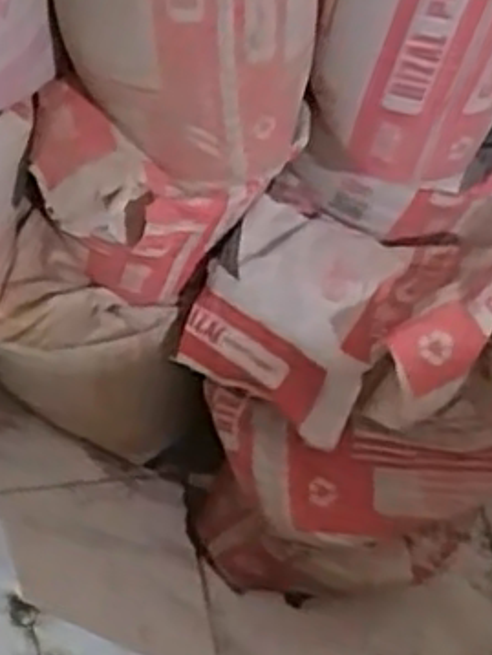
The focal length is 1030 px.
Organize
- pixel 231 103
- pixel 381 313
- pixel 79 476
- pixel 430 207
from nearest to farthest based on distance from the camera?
pixel 231 103
pixel 381 313
pixel 430 207
pixel 79 476

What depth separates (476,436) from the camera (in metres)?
1.183

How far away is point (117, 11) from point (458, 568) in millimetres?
860

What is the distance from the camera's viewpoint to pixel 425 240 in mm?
1178

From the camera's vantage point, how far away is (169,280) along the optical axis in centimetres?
114.7

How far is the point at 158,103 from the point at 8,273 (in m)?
0.349

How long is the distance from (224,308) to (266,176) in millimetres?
163

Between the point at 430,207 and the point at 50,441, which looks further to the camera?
the point at 50,441

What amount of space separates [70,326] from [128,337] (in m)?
0.067

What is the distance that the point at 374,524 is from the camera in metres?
1.141

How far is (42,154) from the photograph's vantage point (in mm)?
994

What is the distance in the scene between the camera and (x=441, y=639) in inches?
52.48

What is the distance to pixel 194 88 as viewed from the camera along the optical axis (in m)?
0.902

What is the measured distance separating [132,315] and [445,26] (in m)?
0.460

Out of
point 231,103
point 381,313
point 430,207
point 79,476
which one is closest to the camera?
point 231,103

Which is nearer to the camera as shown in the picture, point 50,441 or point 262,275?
point 262,275

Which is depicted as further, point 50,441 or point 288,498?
point 50,441

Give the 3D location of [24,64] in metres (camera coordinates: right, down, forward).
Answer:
(-0.208, -0.247, 0.949)

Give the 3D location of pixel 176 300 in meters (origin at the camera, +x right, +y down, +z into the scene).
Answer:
(-0.079, -0.030, 1.163)

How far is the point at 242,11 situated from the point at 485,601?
2.792 ft

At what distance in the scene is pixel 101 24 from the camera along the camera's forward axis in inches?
34.33

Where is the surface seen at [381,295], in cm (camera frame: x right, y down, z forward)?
(14.0, -3.4, 109.0)

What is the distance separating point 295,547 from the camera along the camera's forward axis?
1.159 m
